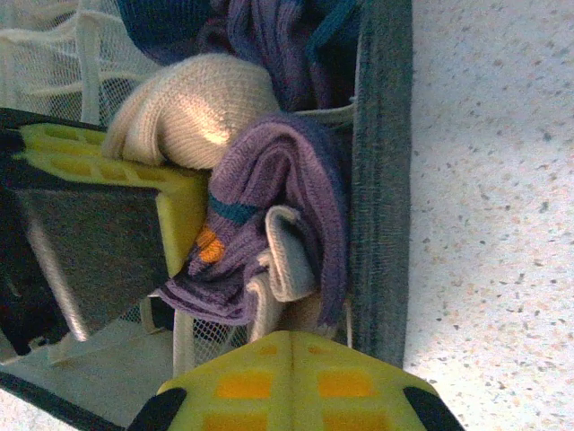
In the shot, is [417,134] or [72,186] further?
[417,134]

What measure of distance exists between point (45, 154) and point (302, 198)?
0.077m

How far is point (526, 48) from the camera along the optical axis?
16.4cm

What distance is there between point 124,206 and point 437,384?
170 mm

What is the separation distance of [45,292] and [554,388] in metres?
0.208

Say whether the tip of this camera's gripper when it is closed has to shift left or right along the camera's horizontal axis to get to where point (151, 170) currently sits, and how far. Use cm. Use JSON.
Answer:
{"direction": "left", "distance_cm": 4.6}

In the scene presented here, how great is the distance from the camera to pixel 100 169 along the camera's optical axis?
0.105 metres

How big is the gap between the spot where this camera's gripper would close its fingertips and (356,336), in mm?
20

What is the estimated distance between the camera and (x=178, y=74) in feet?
0.350

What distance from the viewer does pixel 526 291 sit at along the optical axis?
162mm

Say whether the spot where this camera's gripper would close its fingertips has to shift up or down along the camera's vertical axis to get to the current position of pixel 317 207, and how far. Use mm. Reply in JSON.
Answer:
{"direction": "up", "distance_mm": 38}

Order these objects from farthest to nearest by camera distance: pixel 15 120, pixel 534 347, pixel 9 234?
pixel 534 347, pixel 15 120, pixel 9 234

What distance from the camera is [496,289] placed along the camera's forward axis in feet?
0.549

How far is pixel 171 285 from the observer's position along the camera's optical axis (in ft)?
0.430

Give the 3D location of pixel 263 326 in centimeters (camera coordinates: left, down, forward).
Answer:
(0.7, 3.1, 10.0)

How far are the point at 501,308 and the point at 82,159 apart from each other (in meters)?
0.186

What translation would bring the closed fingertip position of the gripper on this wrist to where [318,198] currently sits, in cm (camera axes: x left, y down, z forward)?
(-0.7, -4.0, 0.6)

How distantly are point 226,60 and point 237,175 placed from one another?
1.41 inches

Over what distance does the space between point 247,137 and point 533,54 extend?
148 millimetres

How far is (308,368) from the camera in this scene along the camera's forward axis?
0.071 metres

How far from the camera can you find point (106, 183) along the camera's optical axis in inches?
3.94

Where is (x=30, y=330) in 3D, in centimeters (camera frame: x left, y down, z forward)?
(8.2, 3.5, 11.0)

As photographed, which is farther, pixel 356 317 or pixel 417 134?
pixel 417 134

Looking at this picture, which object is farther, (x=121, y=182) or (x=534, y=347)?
(x=534, y=347)

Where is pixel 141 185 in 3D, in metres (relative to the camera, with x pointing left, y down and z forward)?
(0.045, -0.010, 0.106)

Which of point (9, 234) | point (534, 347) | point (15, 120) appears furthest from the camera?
point (534, 347)

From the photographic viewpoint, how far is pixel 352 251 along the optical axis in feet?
0.324
